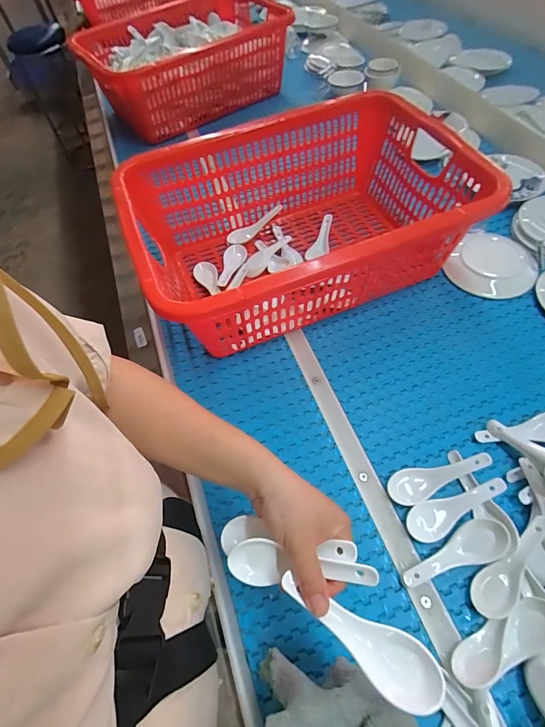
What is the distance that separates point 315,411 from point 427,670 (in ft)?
1.026

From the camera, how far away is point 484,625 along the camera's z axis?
384mm

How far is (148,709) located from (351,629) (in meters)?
0.148

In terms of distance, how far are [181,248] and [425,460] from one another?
1.866 feet

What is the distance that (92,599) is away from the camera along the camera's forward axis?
0.185 meters

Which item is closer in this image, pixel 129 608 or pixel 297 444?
pixel 129 608

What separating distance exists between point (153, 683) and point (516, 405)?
528mm

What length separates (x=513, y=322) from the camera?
1.920 ft

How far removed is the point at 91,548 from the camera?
195 mm

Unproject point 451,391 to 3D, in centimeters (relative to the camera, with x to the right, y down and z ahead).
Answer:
(26.2, 4.1, 53.3)

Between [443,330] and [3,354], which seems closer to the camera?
[3,354]

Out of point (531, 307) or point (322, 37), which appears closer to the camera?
point (531, 307)

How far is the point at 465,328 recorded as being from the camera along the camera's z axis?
588mm

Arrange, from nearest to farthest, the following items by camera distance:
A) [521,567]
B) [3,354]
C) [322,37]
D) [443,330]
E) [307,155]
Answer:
[3,354] → [521,567] → [443,330] → [307,155] → [322,37]

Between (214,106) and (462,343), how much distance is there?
0.896 meters

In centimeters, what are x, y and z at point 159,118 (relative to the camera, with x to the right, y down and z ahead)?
(-28.7, -62.4, 92.5)

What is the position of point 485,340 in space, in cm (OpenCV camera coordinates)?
(33.7, -3.7, 57.5)

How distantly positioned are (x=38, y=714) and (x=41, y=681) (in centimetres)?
1.2

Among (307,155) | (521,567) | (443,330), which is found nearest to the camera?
(521,567)

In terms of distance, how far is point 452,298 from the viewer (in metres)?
0.621

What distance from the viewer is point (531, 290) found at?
1.994 ft

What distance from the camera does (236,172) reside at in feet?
2.152

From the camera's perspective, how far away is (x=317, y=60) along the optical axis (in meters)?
1.159
